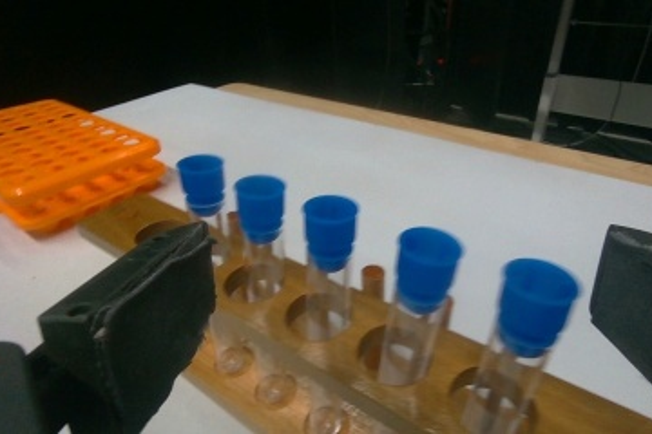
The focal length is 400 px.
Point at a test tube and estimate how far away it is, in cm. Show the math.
Pixel: (430, 248)
Opposite edges: (408, 384), (433, 228)
Apparent span = √((433 − 408)² + (384 − 228)²) = 158 px
True span ≈ 4.4 cm
Depth = focal length × true span ÷ apparent span = 400 × 4.4 ÷ 158 = 11.1 cm
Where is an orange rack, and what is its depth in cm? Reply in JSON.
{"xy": [64, 161], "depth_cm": 33.4}
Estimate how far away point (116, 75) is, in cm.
114.3
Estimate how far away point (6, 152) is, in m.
0.349
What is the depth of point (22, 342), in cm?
23.2
